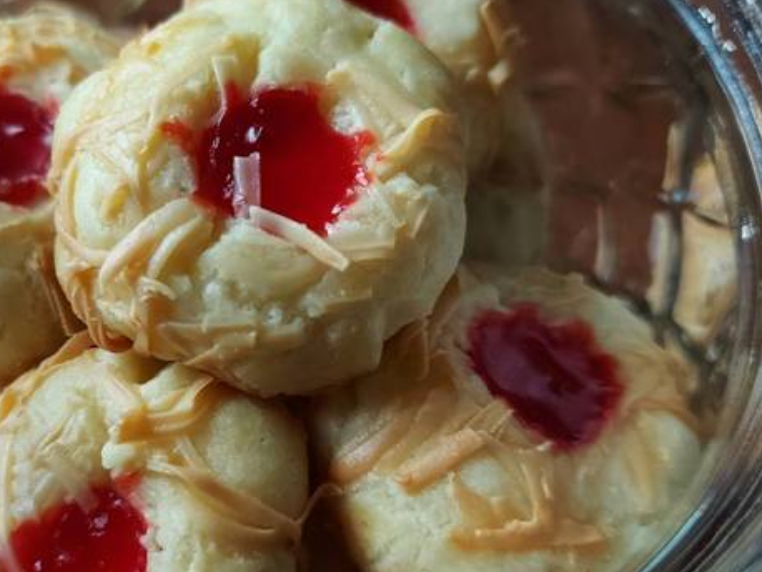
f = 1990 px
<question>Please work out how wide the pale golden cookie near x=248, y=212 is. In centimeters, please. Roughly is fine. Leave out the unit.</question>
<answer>4</answer>
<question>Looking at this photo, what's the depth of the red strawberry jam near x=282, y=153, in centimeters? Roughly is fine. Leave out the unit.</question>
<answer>19</answer>
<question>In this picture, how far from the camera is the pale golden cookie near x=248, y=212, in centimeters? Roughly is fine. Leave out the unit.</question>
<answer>19</answer>
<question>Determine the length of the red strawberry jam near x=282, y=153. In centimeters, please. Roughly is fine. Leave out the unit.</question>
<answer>2</answer>
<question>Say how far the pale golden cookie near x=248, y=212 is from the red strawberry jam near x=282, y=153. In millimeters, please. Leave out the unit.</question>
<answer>7</answer>
